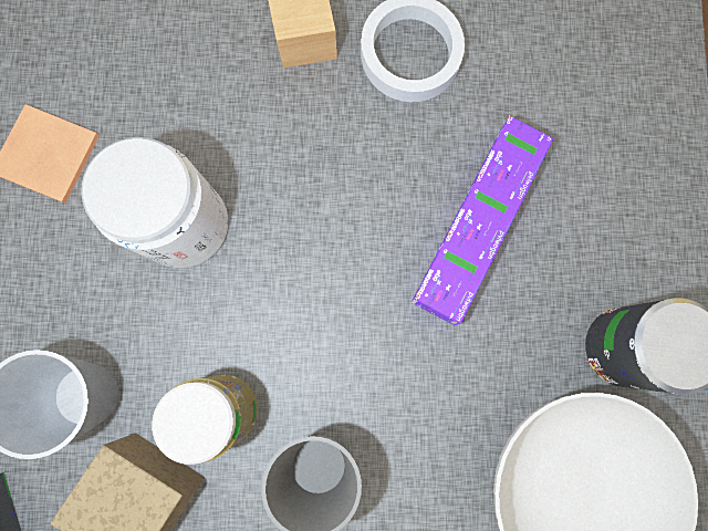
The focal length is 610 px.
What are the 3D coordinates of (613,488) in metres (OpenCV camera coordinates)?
(0.235, 0.202, 0.538)

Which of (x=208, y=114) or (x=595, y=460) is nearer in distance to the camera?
(x=595, y=460)

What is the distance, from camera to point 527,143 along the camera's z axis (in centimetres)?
55.1

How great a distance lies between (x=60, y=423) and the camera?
1.763 ft

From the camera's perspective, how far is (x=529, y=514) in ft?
1.75

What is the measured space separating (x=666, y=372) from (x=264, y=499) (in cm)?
31.7

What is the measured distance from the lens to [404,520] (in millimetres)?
540

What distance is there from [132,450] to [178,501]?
61 millimetres

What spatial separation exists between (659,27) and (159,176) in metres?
0.51

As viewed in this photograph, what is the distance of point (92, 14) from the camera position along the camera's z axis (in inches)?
23.92

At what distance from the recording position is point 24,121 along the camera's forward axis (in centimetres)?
58.4

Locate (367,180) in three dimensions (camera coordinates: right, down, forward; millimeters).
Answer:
(14, -81, 584)

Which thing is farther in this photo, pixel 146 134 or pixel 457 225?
pixel 146 134

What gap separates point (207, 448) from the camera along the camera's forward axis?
17.58 inches

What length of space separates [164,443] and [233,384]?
0.248ft

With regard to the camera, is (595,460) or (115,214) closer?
(115,214)

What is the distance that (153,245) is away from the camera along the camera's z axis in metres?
0.47
